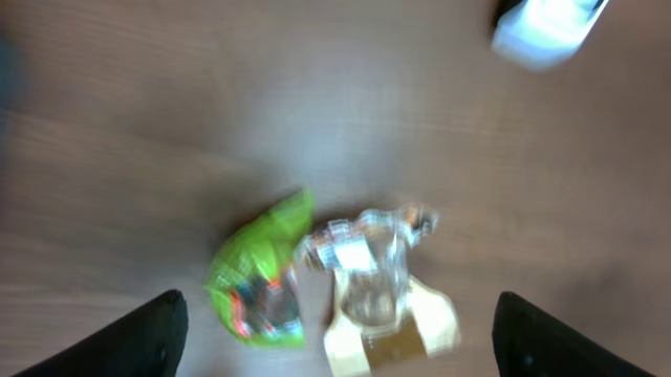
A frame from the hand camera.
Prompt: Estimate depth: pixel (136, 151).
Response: 34.3 cm

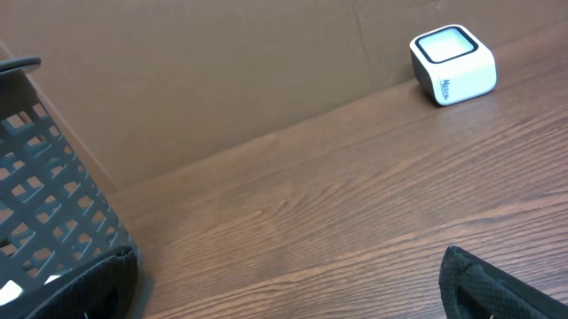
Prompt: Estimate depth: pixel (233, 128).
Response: 64.7 cm

